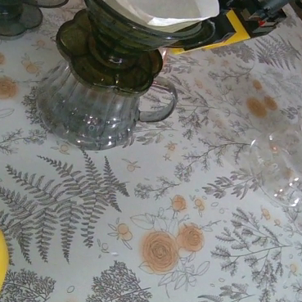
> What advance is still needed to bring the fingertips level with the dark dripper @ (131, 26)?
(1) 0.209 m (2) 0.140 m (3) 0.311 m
2
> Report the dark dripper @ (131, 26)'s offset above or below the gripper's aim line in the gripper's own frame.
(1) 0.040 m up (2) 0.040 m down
1
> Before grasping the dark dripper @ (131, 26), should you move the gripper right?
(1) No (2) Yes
1
